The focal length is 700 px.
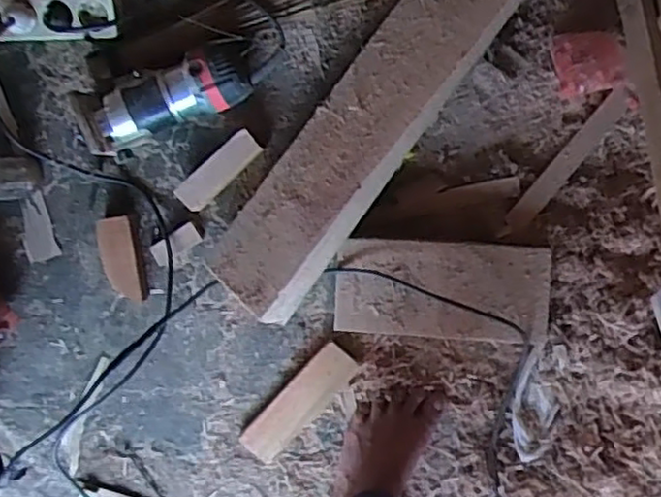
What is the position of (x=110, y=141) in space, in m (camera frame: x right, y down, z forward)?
(-0.270, -0.132, 0.855)

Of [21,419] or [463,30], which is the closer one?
[463,30]

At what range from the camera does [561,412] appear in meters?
0.90

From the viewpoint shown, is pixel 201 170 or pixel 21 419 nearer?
pixel 201 170

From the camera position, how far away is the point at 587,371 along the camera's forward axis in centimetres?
86.4

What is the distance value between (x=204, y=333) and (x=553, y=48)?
57.7 centimetres

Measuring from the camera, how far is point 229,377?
952 mm

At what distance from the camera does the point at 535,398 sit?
901 mm

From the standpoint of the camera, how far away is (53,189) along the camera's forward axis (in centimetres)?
93.2

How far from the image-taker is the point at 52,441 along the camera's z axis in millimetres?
970

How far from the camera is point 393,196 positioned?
0.91 metres

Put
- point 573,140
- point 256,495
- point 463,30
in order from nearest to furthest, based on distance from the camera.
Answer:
point 463,30, point 573,140, point 256,495

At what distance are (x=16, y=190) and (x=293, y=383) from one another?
43.7 cm

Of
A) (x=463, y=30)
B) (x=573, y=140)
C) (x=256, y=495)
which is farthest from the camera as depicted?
(x=256, y=495)

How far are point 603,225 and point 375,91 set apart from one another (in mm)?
328

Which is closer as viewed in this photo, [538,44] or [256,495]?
[538,44]

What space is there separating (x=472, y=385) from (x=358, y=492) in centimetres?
20.9

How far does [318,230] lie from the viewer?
81.6 cm

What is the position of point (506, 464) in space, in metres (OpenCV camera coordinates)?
(0.231, 0.284, 0.915)

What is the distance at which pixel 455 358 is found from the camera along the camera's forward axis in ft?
3.09

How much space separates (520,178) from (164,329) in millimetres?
507

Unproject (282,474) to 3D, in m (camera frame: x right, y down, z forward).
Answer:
(-0.067, 0.315, 0.972)

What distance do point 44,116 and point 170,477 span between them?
1.711 feet
